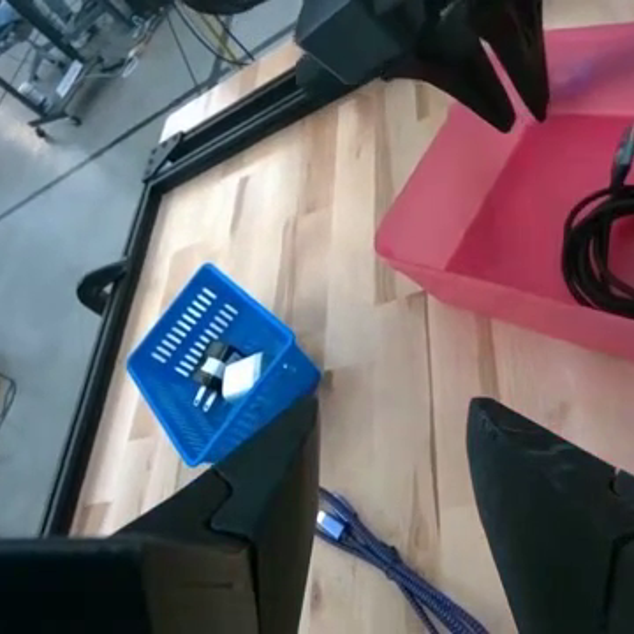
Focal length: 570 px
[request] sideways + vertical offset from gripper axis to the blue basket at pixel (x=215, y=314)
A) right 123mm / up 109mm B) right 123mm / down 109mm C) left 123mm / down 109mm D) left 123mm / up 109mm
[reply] C
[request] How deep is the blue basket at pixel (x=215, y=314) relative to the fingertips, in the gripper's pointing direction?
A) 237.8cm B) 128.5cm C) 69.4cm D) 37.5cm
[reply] D
